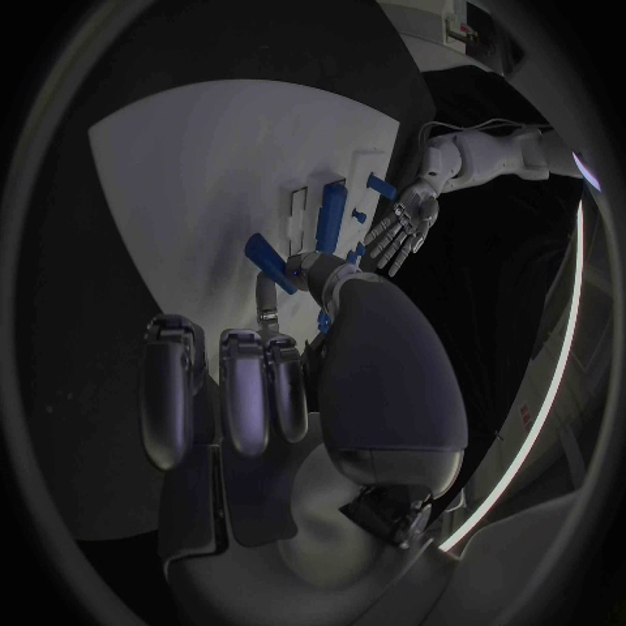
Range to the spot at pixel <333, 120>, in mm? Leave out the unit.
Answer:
135
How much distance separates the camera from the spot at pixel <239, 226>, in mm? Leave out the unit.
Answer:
126
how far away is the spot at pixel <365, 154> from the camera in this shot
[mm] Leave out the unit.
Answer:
207
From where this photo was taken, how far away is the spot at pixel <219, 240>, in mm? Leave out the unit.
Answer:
118
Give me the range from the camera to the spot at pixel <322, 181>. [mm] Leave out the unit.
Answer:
171
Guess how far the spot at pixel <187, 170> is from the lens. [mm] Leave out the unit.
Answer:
74
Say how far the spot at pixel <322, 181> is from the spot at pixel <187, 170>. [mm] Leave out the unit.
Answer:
138
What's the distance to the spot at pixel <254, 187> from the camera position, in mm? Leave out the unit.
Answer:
118
